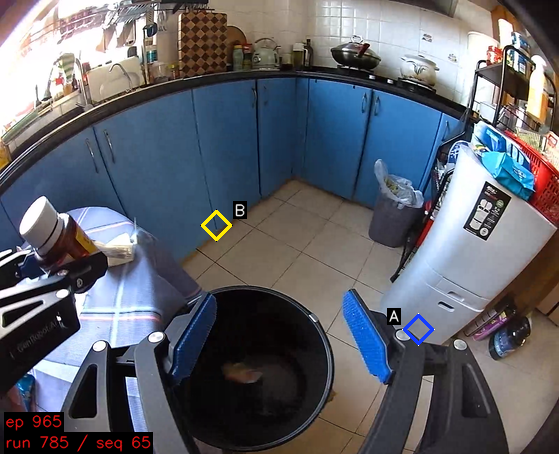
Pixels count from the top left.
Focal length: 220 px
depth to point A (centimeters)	64.1
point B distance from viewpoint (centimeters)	105.7
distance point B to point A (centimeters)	103.0
